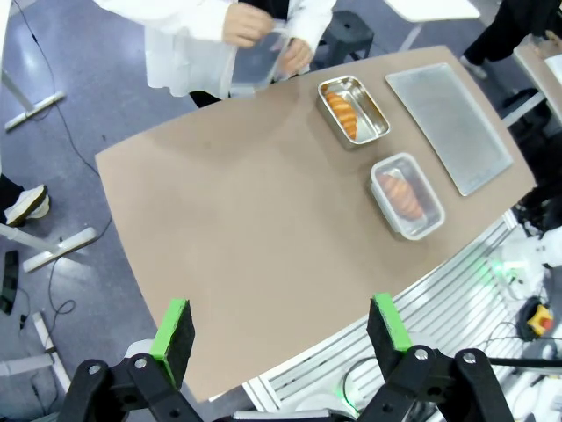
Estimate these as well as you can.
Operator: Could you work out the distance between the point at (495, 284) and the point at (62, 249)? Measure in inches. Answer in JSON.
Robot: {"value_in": 73.5}
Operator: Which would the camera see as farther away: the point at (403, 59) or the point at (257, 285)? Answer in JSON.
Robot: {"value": "point at (403, 59)"}
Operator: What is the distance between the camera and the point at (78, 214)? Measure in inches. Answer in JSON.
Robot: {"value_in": 57.3}
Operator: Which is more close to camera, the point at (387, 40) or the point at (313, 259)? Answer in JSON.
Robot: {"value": "point at (313, 259)"}
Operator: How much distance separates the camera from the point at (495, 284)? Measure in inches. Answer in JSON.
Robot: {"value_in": 34.1}
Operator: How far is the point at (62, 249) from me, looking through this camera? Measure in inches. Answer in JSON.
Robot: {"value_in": 52.7}
